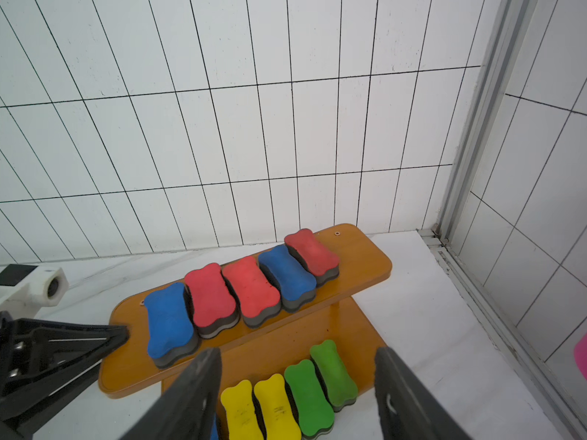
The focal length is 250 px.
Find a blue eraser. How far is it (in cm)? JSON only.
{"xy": [295, 283], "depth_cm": 23.8}
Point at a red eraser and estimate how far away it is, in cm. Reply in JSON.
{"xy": [258, 295], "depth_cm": 23.0}
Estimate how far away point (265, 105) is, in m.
0.428
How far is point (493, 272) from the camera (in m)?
0.452
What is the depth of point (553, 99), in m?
0.330
